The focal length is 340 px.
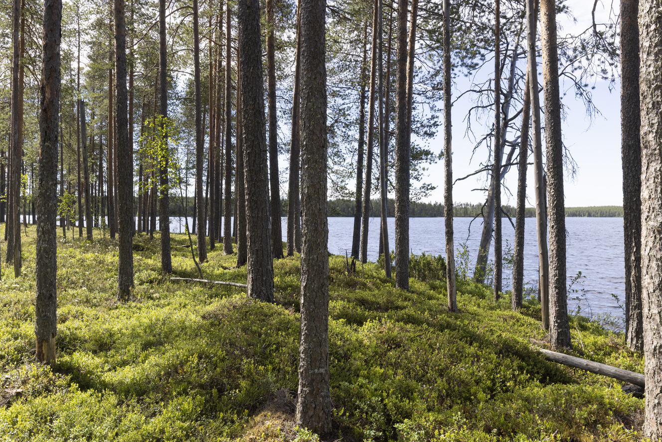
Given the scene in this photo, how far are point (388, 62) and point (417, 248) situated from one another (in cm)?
2269

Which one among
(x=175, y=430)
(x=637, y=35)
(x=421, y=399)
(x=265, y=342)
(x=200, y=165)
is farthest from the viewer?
(x=200, y=165)

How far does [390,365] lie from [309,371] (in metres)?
2.10

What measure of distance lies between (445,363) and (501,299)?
7633 millimetres

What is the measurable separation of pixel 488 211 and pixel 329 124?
35.4ft

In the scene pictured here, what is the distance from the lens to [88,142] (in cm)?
2988

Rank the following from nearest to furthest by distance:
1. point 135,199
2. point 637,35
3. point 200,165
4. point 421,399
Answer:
point 421,399 < point 637,35 < point 200,165 < point 135,199

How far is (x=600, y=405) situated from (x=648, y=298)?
1.84 m

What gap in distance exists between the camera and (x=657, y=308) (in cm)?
423

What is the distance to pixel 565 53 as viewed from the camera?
36.6 ft

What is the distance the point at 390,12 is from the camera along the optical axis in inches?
618

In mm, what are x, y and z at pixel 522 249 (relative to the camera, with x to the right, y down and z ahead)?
(6268, 940, 11229)

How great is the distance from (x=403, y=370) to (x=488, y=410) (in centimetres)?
138

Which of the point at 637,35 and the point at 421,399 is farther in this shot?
the point at 637,35

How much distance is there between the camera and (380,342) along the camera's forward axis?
664 cm

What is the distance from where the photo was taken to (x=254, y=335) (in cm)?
643

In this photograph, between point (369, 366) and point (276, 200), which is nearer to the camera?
point (369, 366)

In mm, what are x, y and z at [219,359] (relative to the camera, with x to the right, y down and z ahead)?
(-1876, 2316, 5691)

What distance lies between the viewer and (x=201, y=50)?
17064 millimetres

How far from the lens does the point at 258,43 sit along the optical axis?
7.80 m

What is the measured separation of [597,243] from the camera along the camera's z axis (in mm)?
42790

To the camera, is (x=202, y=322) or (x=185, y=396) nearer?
(x=185, y=396)

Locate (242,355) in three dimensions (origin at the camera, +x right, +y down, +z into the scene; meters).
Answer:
(-1.53, 2.31, 5.82)
